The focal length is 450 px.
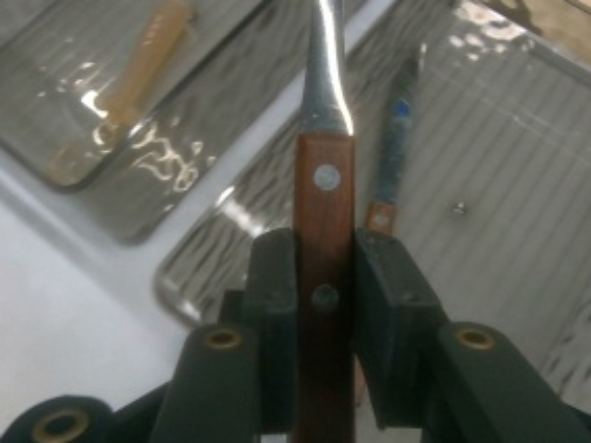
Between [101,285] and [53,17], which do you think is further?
[53,17]

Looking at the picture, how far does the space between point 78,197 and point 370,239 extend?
7.65 inches

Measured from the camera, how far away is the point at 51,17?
27.2 cm

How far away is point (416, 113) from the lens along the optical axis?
0.261m

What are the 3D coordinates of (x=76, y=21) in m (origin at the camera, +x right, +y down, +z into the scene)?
(-0.133, -0.121, 0.272)

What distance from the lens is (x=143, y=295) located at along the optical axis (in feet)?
0.726

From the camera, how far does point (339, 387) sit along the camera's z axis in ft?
0.283

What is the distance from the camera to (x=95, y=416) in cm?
5.6

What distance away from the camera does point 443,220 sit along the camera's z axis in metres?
0.240

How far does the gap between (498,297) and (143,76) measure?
0.221 meters

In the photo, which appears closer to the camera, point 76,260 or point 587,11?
point 76,260

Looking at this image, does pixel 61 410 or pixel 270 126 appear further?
pixel 270 126

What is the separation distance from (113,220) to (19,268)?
0.052 m

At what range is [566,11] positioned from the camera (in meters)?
0.267

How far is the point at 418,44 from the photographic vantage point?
0.897 feet

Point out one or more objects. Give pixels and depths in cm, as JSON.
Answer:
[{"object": "fork", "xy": [322, 203], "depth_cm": 8.9}]

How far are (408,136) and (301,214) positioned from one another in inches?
7.17

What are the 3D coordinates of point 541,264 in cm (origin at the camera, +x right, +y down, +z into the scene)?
(12.7, 2.2, 23.5)
